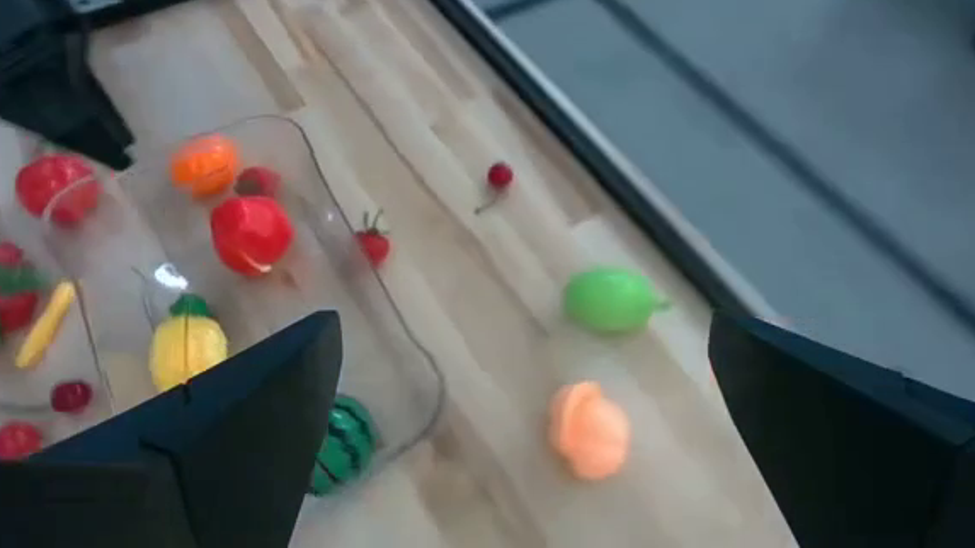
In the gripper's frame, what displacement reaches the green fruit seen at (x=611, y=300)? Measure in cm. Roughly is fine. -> 8 centimetres to the right; 13 centimetres down; 27 centimetres forward
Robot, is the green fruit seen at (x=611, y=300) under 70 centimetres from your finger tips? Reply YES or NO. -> YES
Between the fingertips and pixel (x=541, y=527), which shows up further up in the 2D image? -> The fingertips
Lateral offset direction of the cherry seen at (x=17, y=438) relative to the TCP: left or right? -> Left
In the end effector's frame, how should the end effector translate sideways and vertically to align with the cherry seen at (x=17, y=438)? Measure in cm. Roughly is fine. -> 32 centimetres to the left; 19 centimetres down
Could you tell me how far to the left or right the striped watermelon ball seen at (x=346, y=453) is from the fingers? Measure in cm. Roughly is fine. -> 10 centimetres to the left
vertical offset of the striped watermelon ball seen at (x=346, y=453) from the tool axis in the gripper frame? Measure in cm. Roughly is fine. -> 18 centimetres down
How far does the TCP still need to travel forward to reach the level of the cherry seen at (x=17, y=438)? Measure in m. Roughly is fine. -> 0.19 metres
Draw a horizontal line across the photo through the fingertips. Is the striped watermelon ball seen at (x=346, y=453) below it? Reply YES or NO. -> YES
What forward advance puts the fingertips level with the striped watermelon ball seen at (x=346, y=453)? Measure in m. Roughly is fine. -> 0.17 metres
